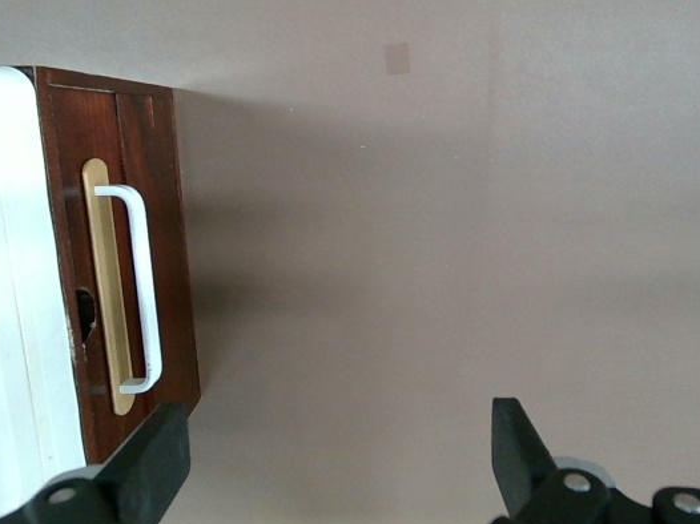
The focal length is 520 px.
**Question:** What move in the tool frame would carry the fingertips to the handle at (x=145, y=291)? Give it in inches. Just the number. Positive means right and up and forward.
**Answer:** (-6.7, -1.9, 9.7)

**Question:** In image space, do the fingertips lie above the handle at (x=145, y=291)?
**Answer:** no

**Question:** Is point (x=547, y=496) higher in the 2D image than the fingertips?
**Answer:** no

